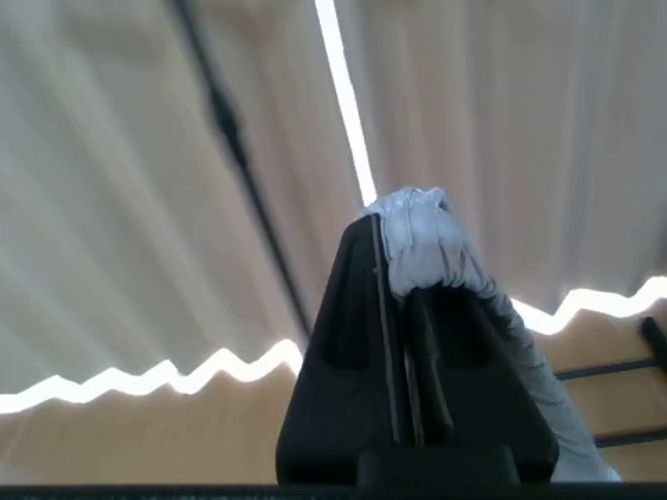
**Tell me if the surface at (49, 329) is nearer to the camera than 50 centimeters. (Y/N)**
N

